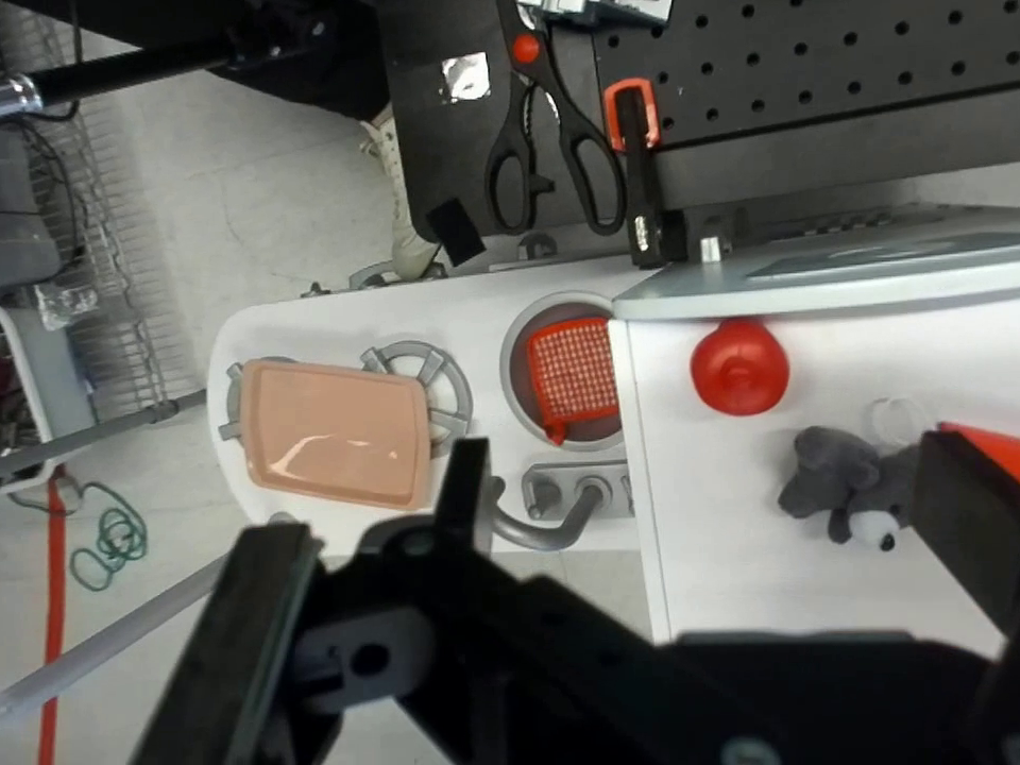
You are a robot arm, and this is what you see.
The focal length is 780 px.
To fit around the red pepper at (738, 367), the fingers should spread 3.8 cm.
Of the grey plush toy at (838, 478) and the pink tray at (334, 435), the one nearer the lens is the grey plush toy.
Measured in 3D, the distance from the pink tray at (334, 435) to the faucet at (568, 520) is 29.3 cm.
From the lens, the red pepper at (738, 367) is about 31.4 cm away.
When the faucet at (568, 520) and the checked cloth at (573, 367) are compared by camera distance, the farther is the checked cloth.
